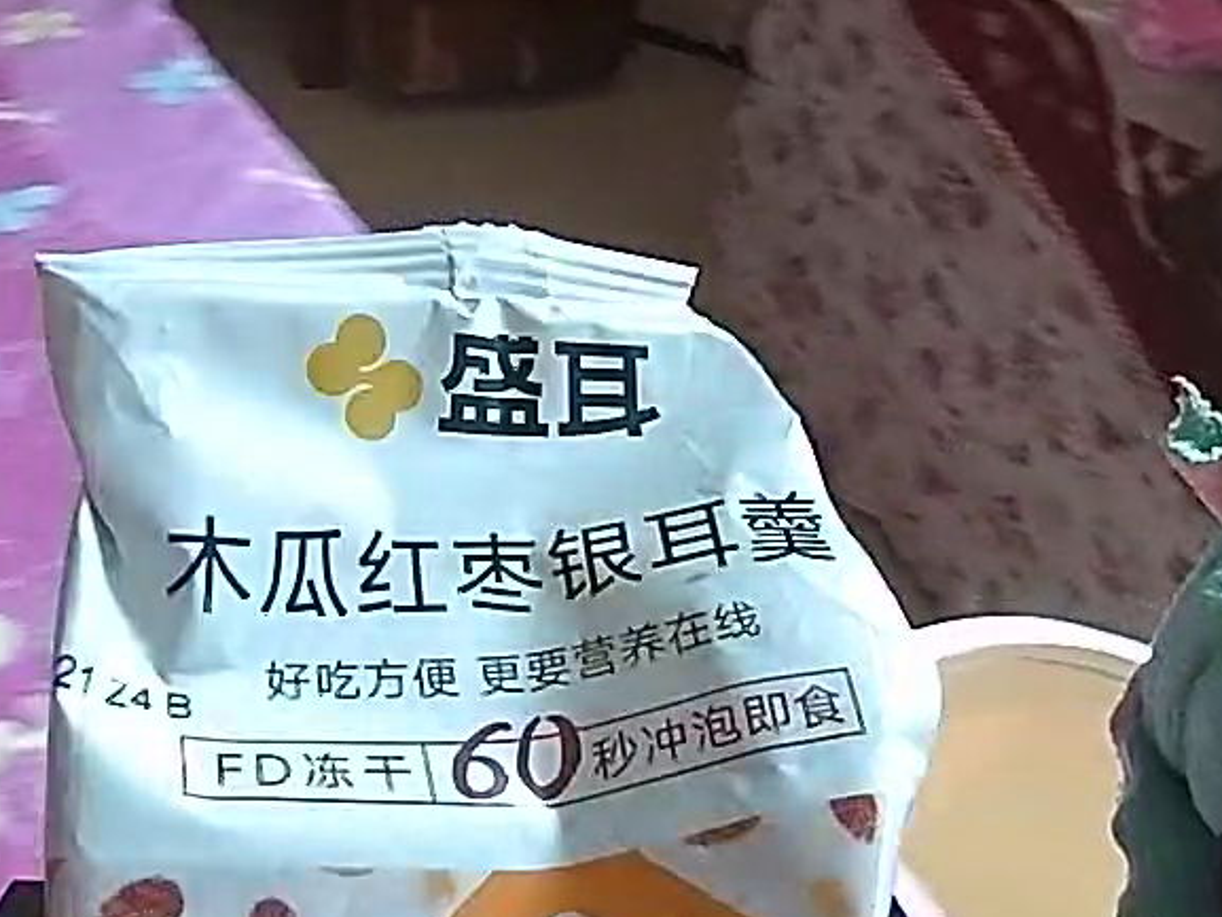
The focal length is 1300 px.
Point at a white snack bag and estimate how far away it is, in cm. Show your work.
Position in the image: (475, 812)
Opposite edges: (46, 858), (897, 857)
Apparent span = √((897 − 46)² + (858 − 857)²) = 851 px
Physical span ≈ 6.7 cm
Distance = focal length × physical span ÷ apparent span = 1300 × 6.7 ÷ 851 = 10.2 cm
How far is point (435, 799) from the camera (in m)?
0.100
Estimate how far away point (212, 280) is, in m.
0.114
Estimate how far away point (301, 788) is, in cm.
10.0
